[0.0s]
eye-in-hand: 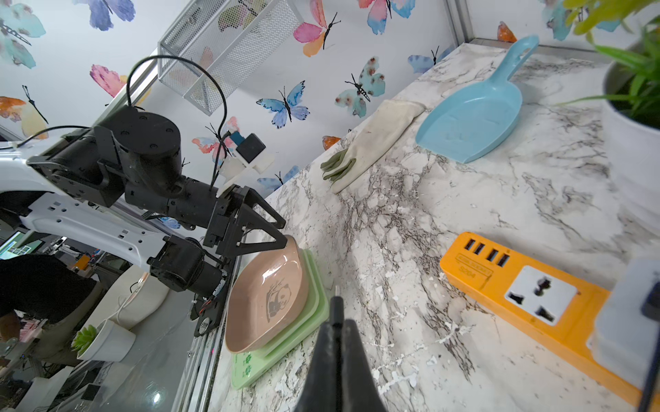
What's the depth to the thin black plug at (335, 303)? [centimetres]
Roughly 9.5cm.
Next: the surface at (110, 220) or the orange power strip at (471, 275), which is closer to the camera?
The orange power strip at (471, 275).
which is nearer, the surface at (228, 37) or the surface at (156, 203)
The surface at (156, 203).
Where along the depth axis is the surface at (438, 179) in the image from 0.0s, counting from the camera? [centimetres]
Roughly 34.6cm.
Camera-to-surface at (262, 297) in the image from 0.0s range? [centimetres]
Roughly 37.0cm.
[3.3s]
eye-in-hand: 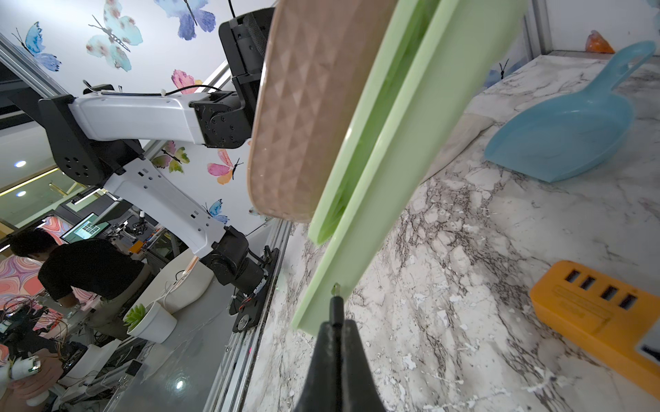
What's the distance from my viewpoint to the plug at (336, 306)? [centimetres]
Roughly 9.4cm.
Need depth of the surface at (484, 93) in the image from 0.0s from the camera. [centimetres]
Roughly 37.7cm.
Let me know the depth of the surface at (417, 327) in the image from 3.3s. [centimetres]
Roughly 27.0cm.
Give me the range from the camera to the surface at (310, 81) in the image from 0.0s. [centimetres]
Roughly 61.1cm.
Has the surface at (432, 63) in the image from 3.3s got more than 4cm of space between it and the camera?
Yep.
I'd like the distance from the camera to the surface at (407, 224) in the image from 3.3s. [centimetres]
Roughly 39.4cm.
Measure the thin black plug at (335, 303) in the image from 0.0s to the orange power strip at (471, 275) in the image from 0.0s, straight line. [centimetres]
Roughly 17.8cm.
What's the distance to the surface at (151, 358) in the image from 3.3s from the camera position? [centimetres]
Roughly 64.7cm.
